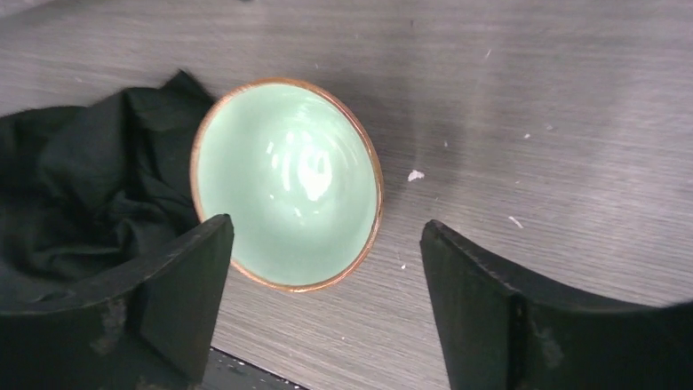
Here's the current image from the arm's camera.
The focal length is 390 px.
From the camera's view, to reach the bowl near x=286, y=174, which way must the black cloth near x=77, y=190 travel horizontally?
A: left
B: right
B

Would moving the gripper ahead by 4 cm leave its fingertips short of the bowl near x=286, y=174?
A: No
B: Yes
B

